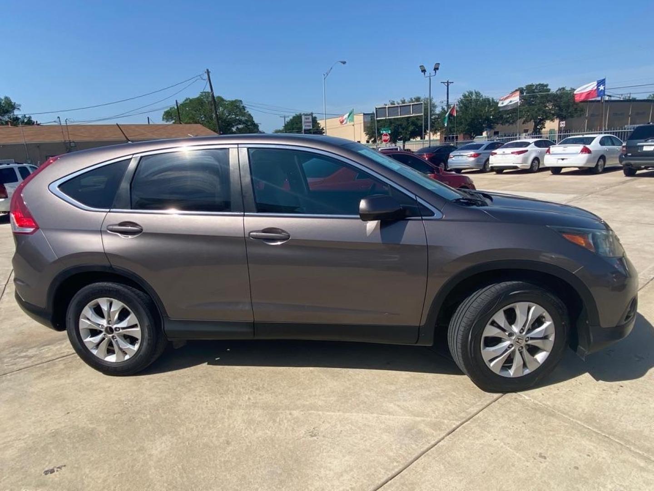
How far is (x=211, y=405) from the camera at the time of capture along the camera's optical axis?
3021 mm

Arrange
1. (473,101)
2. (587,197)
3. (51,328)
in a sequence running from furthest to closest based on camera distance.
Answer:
1. (473,101)
2. (587,197)
3. (51,328)

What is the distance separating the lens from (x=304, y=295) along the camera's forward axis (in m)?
3.04

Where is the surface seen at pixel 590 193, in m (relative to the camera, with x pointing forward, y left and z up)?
(12.51, -7.40, 1.46)

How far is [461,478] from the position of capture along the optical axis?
2.30 metres

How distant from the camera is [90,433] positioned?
9.07 ft

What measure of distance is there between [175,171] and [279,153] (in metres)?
0.78

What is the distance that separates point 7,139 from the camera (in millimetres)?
45938

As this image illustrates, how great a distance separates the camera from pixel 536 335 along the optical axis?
2939mm

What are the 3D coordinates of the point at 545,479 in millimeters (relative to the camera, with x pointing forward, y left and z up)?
(2277, -1119, -1196)

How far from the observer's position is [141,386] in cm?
329

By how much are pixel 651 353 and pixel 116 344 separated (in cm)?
413

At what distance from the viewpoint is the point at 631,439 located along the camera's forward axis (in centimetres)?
254

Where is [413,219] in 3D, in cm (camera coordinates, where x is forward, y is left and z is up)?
(290, -57, 17)

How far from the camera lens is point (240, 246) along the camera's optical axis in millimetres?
3021

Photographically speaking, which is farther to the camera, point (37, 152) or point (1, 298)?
point (37, 152)

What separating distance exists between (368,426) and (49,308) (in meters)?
2.51

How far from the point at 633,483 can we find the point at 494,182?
16.0 m

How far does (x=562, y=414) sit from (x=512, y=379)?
345 mm

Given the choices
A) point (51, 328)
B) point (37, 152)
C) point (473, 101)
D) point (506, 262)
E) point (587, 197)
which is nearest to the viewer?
point (506, 262)

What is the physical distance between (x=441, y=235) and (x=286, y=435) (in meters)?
1.57

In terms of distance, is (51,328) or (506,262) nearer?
(506,262)

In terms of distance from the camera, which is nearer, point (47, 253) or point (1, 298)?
point (47, 253)
